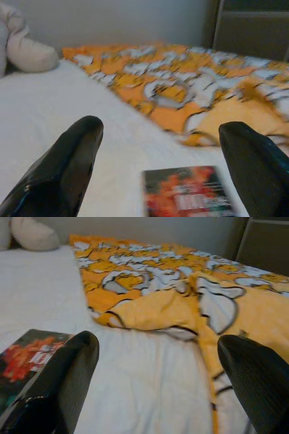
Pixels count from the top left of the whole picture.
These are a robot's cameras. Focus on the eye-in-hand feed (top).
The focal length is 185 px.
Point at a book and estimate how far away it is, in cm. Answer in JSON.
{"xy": [187, 195], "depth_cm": 29.8}
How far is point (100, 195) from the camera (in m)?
0.307
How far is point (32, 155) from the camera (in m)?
0.390
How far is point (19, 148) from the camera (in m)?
0.406
